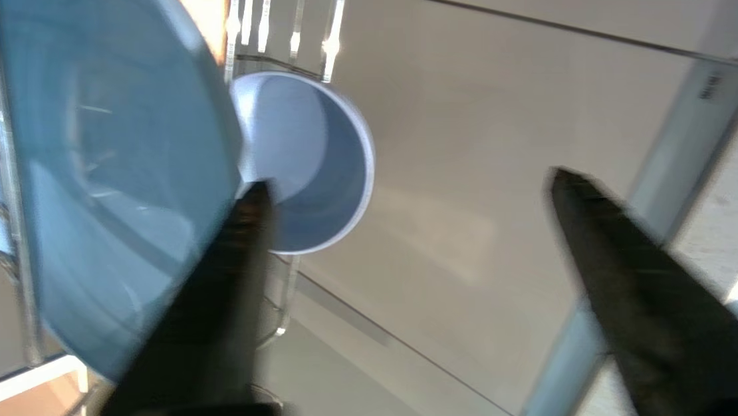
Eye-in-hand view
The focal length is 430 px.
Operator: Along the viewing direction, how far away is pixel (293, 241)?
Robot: Approximately 26.1 cm
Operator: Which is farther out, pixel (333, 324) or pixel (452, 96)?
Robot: Pixel (333, 324)
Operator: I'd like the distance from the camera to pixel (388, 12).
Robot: Approximately 33.8 cm
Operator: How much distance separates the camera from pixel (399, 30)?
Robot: Approximately 33.6 cm
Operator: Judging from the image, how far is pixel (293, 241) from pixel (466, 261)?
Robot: Approximately 15.1 cm
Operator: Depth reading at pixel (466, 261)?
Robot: Approximately 34.6 cm
